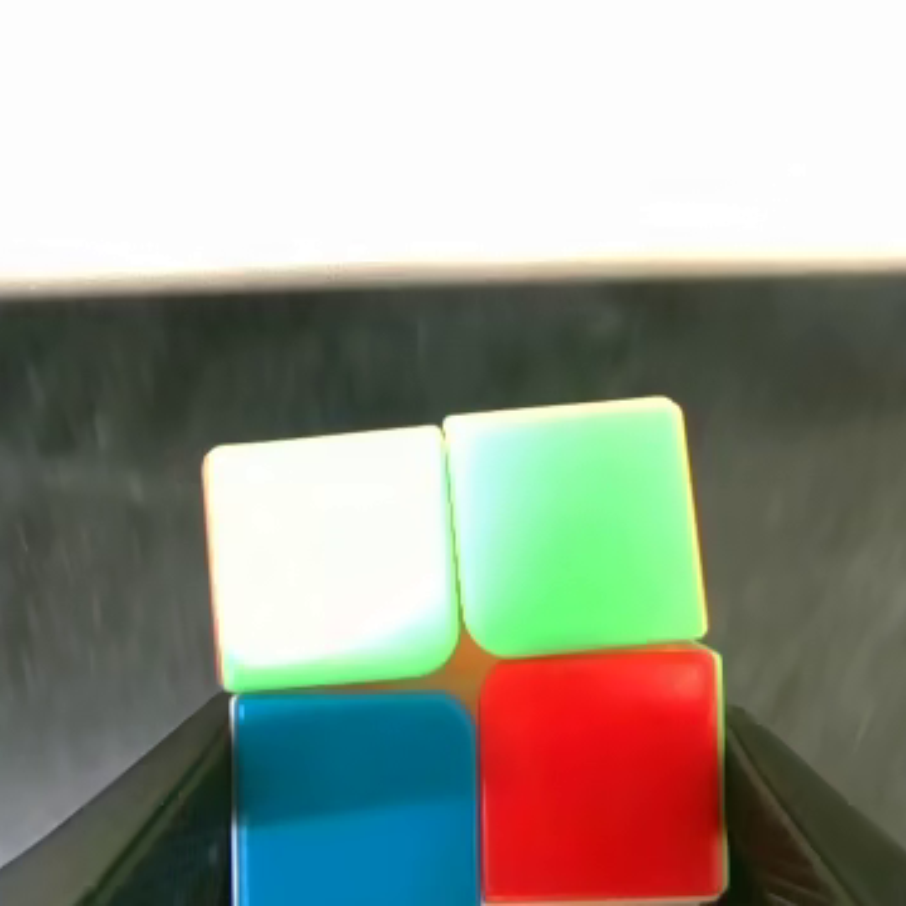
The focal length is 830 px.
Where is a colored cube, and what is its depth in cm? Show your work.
Position in the image: (600, 721)
Edge pixels: (482, 779), (721, 773)
Span in pixels = sqrt((721 - 482)^2 + (779 - 773)^2) = 239 px
Physical span: about 2.3 cm
Distance from the camera = focal length * physical span / span in pixels = 830 * 2.3 / 239 = 8.0 cm
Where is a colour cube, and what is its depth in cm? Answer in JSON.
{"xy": [449, 781], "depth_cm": 7.8}
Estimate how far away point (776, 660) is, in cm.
25.2
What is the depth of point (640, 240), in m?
0.187
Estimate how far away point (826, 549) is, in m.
0.264
